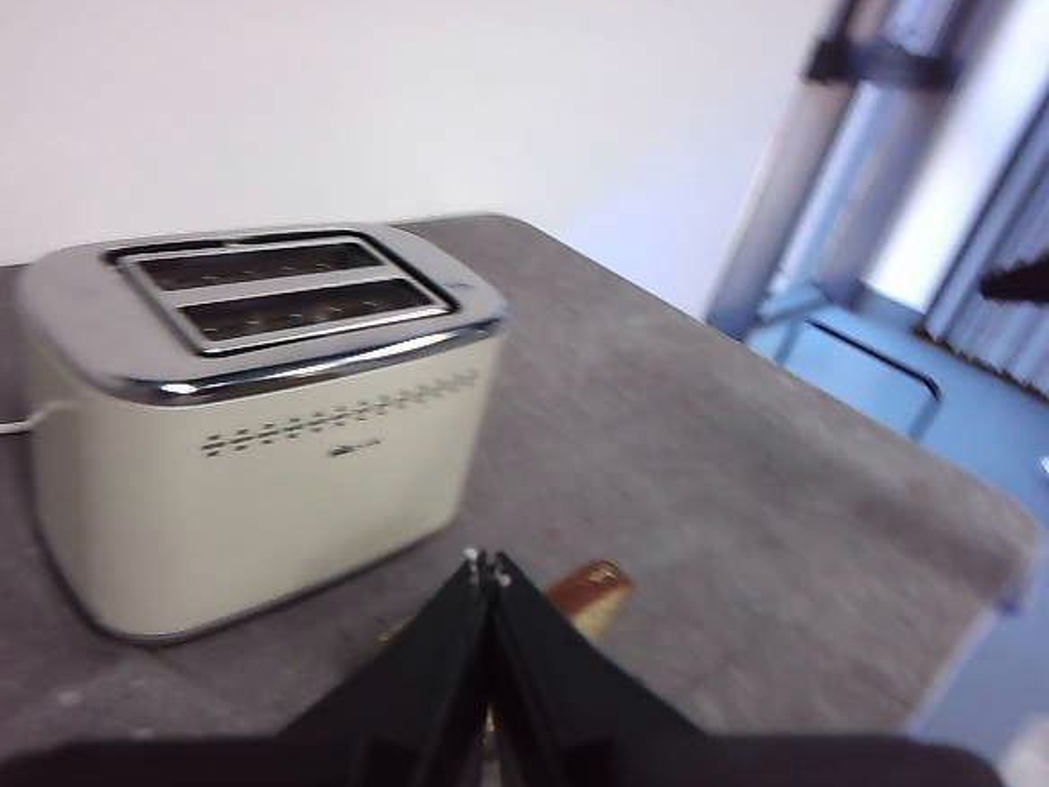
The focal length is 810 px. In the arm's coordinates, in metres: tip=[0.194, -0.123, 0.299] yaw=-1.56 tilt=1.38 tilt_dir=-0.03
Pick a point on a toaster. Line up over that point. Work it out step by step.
Toaster: at (255, 401)
Spot straight below the gripper: below the picture
Offset right in the picture ≈ -0.087 m
Offset up in the picture ≈ 0.229 m
Picture right, in the arm's axes = (cos(yaw), sin(yaw)) = (cos(-1.56), sin(-1.56)) = (0.011, -1.000)
Picture up, in the arm's axes = (-sin(yaw), cos(yaw)) = (1.000, 0.011)
Move = offset right × picture right + offset up × picture up = -0.087 × (0.011, -1.000) + 0.229 × (1.000, 0.011) = (0.228, 0.090) m
Goal = tip + move = (0.194, -0.123) + (0.228, 0.090) = (0.422, -0.033) m
Distance to move = √(0.228² + 0.090²) = 0.245 m
Already lined up (within 0.02 m)? 0.245 ≥ 0.02, so no
